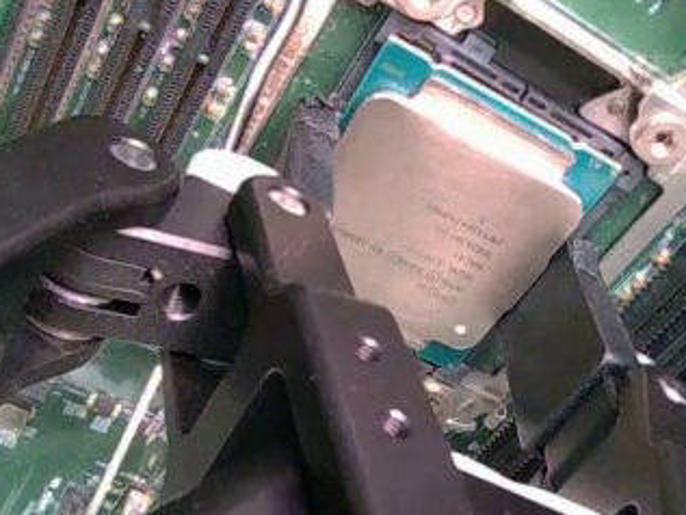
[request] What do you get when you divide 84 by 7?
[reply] Dividing 84 by 7 gives 12.
[request] i need the depth for point (262, 349)
In m, please. Use a full sentence.
[reply] Point (262, 349) has a depth from the camera of 0.091 m.
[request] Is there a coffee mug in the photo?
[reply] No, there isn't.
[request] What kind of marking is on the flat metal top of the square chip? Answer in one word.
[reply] Text
[request] How far from the camera would you say the cpu located at (440, 197) is in m? Use a full sentence.
[reply] The cpu located at (440, 197) has a depth from the camera of 0.144 m.
[request] How far back from the lens is point (680, 143) in m? Use a full sentence.
[reply] The range from the camera to point (680, 143) is 0.138 m.
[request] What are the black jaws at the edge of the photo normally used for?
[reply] Gripping and holding objects
